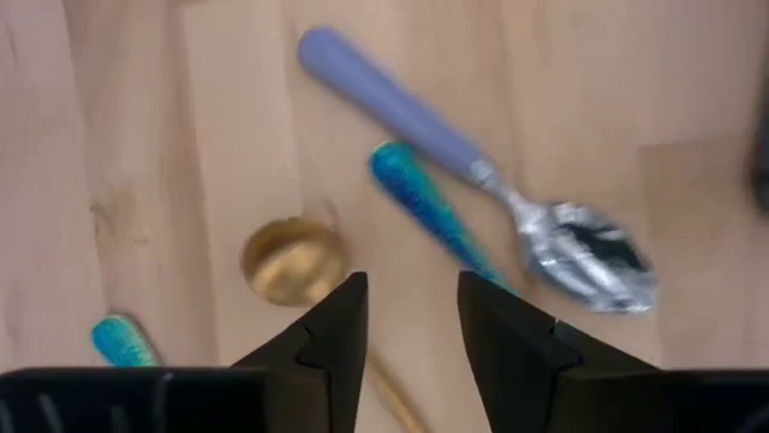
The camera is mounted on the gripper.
**Which way, left or right, would the lavender handle located at <445, 137> travel in the picture if someone kicked it straight away from the gold spoon located at <292, 260>?**
right

**Copying the photo's arrangement of the gold spoon located at <292, 260> and the lavender handle located at <445, 137> onto a shelf, which side would the gold spoon located at <292, 260> occupy, right or left?**
left

